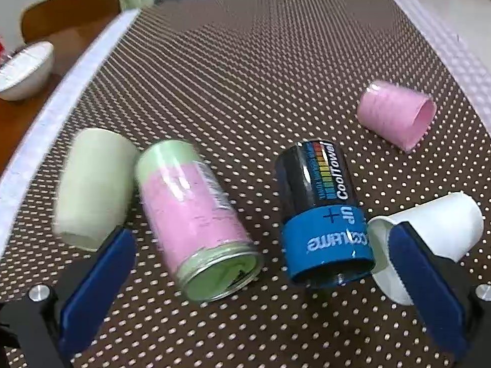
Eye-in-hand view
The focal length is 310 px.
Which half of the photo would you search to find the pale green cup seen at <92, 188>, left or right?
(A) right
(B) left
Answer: B
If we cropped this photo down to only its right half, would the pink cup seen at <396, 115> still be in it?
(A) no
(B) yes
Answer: B
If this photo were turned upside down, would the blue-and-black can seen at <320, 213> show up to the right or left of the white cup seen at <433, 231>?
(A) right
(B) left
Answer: A
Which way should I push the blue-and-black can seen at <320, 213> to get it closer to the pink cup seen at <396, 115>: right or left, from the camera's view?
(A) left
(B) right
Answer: B
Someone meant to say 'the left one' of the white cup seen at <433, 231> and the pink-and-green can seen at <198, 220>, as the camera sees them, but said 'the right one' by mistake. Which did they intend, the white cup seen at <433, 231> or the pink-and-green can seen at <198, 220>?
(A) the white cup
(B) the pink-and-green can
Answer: B
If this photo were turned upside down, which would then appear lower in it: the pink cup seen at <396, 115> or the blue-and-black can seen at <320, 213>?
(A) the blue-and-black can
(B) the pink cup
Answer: B
